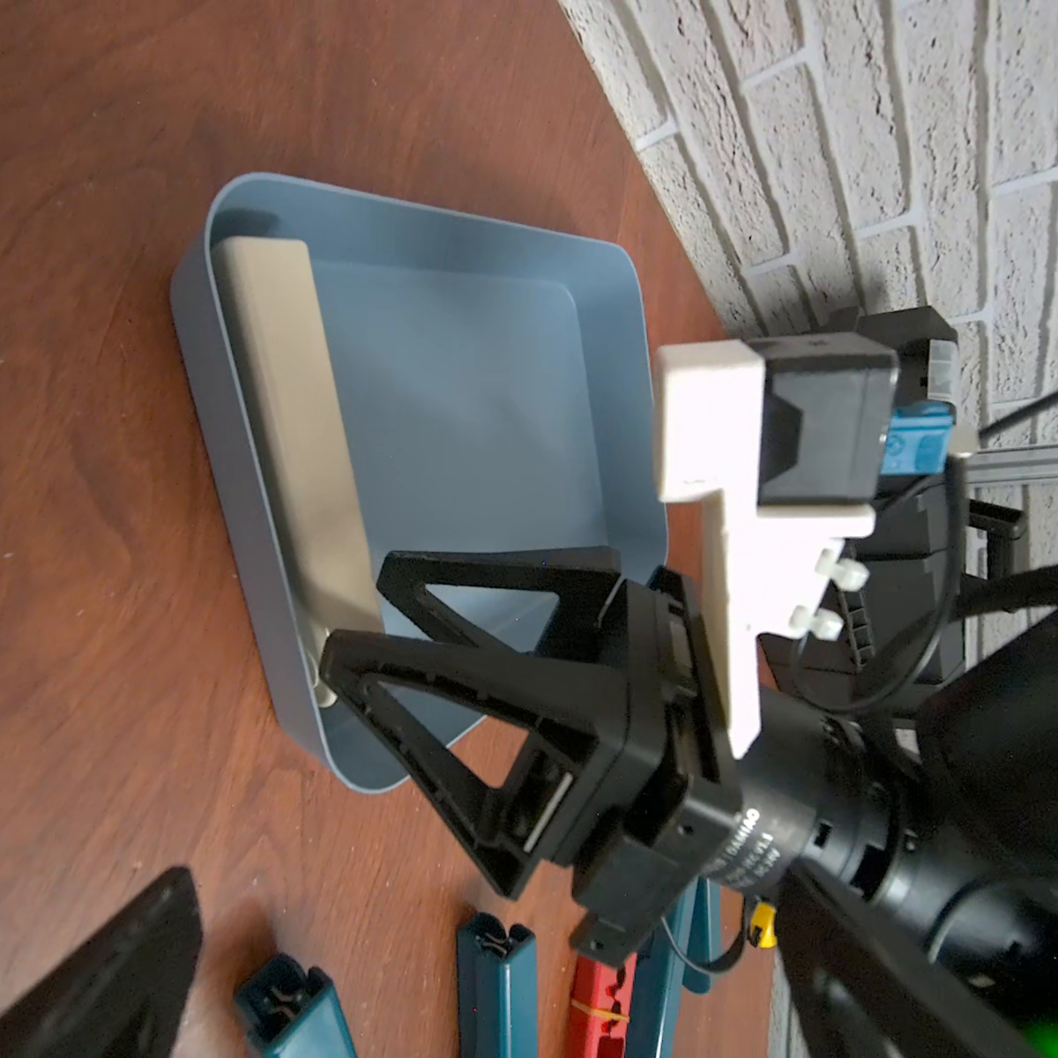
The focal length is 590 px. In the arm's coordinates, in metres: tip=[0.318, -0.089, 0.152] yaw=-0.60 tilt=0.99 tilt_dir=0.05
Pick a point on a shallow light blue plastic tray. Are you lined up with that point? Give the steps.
Shallow light blue plastic tray: pixel (467, 367)
Going straight down, the gripper lands at: (142, 734)
Error right in the picture ≈ 0.142 m
Error up in the picture ≈ 0.146 m
Picture right, in the arm's axes = (cos(yaw), sin(yaw)) = (cos(-0.60), sin(-0.60)) = (0.825, -0.565)
Picture up, in the arm's axes = (-sin(yaw), cos(yaw)) = (0.565, 0.825)
Move = error right × picture right + error up × picture up = 0.142 × (0.825, -0.565) + 0.146 × (0.565, 0.825) = (0.200, 0.040) m
New position = tip + move = (0.318, -0.089) + (0.200, 0.040) = (0.518, -0.049) m
Length of the move = √(0.200² + 0.040²) = 0.204 m
Lined up (within 0.02 m)? 0.204 ≥ 0.02, so no
